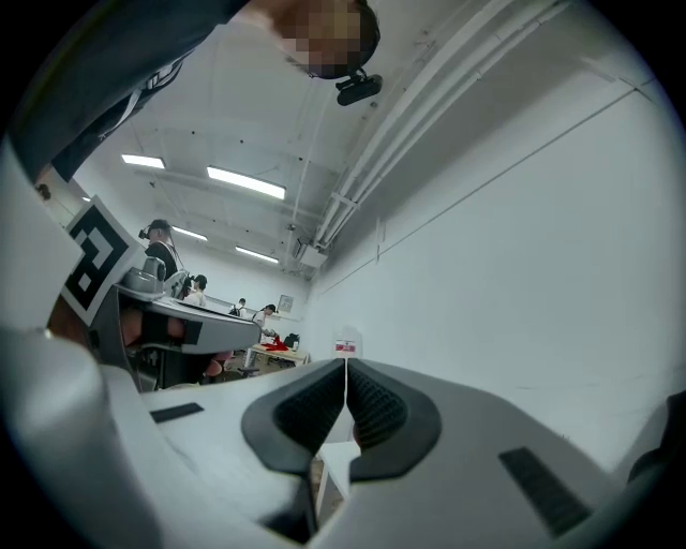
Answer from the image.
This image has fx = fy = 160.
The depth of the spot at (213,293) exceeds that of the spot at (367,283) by 2.4 m.
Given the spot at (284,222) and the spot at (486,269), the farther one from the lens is the spot at (284,222).
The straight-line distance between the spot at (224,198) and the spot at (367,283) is 3.7 m.
